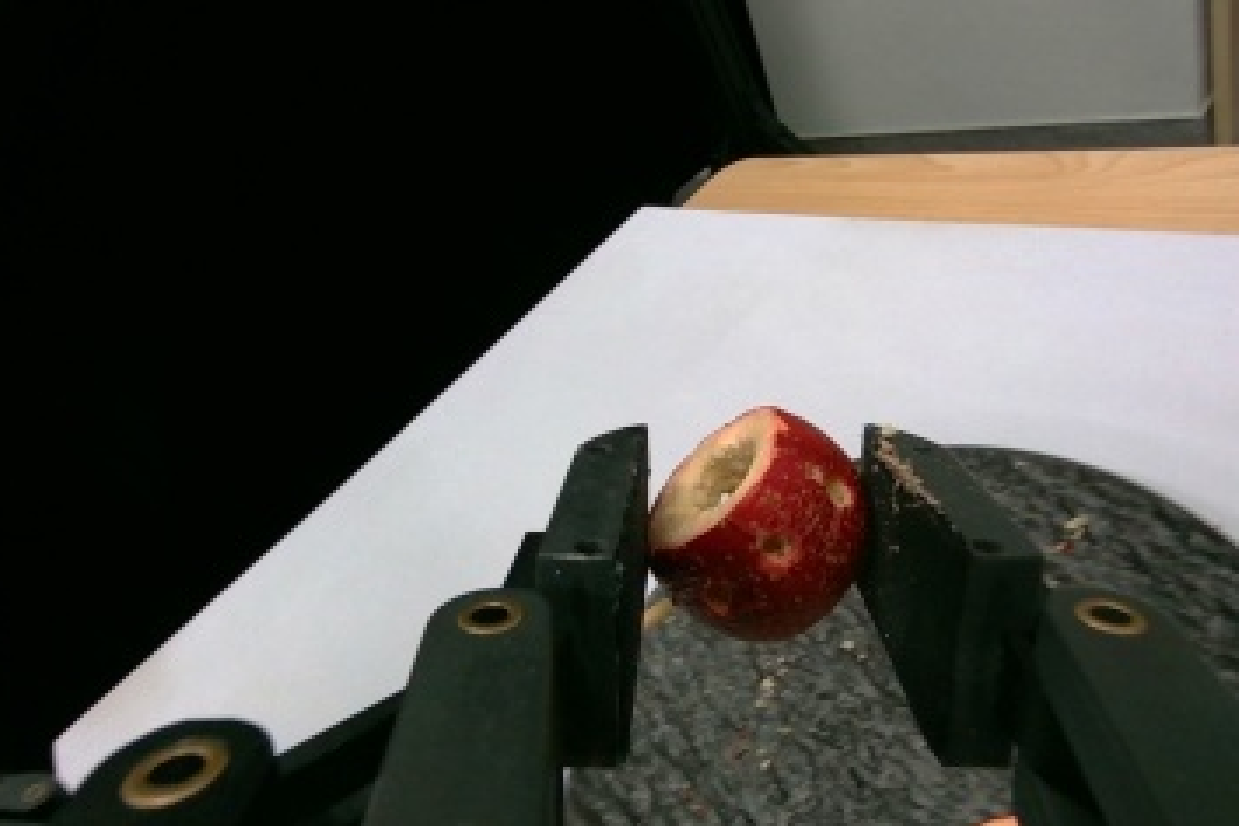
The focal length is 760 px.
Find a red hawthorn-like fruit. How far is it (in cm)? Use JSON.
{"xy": [754, 509], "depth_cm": 8.8}
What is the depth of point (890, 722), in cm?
22.3
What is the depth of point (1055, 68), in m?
1.277
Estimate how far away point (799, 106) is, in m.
1.582
